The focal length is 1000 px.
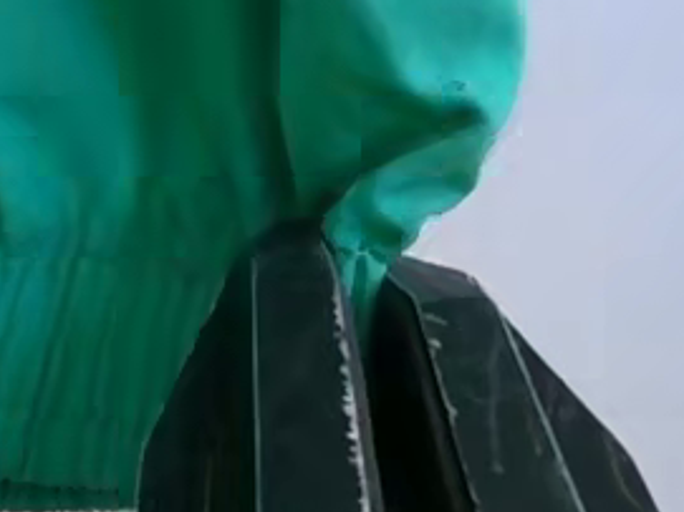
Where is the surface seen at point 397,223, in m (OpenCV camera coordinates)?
(0.005, -0.003, 0.087)

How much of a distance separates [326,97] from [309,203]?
10 mm

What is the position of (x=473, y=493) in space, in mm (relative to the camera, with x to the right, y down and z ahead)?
(8, 15, 64)

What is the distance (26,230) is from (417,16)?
0.053 metres

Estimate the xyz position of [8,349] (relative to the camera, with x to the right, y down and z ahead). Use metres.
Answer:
(-0.037, 0.010, 0.108)

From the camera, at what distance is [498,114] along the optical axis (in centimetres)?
8.8

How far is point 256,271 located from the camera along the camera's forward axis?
0.258ft

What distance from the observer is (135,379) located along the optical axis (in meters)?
0.107

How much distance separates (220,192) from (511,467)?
51 millimetres

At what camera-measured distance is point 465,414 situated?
6.9 centimetres

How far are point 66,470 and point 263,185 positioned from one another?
1.46 inches

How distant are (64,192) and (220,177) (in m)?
0.019

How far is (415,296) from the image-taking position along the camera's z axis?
3.10 inches

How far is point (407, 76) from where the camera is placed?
8.5cm

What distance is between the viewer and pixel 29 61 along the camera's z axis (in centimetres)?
11.0

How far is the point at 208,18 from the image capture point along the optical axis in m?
0.105

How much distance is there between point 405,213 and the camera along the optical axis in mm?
88

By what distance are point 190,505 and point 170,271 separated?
1.85 inches
